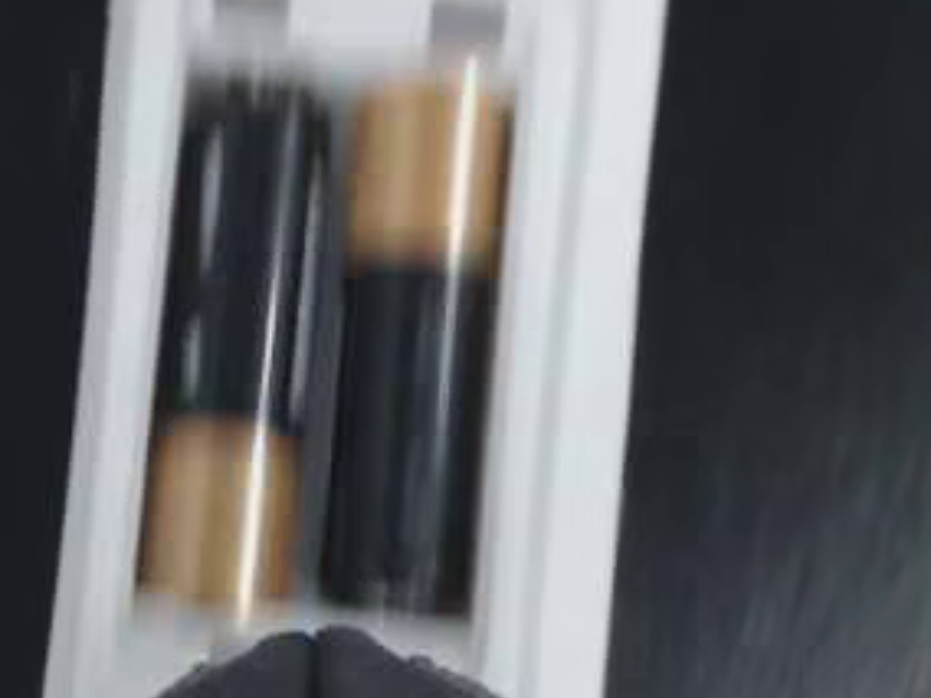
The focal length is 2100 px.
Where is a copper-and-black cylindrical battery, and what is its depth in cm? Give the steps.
Location: (434, 135)
Edges: (396, 608), (435, 75)
Span in the image = sqrt((435 - 396)^2 + (608 - 75)^2) = 534 px
Actual span ≈ 5.0 cm
Distance from the camera = focal length * actual span / span in the image = 2100 * 5.0 / 534 = 19.7 cm
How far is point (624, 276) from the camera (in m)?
0.208
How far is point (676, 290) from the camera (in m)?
0.224
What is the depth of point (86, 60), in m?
0.223
